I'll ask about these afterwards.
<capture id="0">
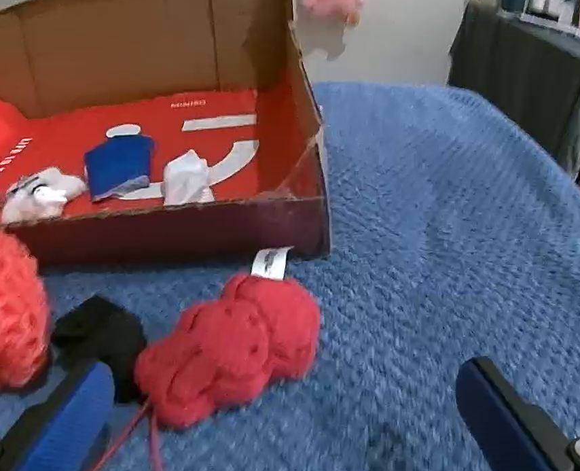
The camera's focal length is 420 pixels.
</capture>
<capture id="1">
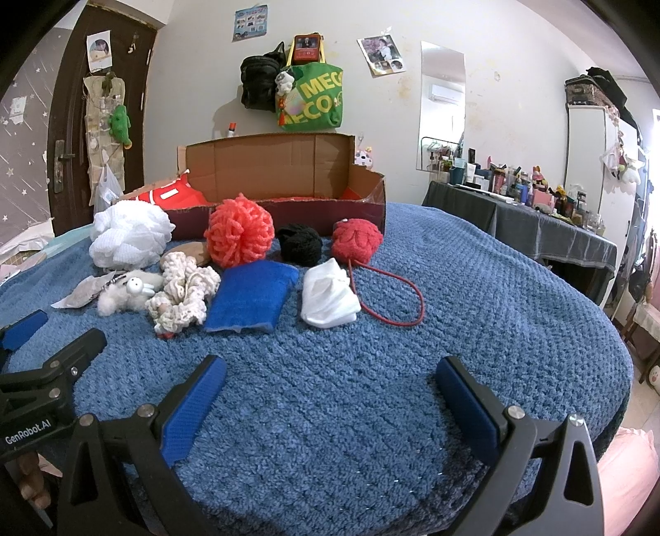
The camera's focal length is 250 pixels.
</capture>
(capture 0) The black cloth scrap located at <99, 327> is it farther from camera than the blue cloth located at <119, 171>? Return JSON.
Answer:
{"result": false}
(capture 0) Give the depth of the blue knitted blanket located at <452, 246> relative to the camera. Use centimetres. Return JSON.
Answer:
{"result_cm": 21.7}
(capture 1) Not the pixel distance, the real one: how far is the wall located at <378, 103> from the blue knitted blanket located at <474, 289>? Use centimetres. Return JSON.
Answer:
{"result_cm": 137.5}
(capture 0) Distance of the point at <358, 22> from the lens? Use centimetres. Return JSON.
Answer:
{"result_cm": 111.9}
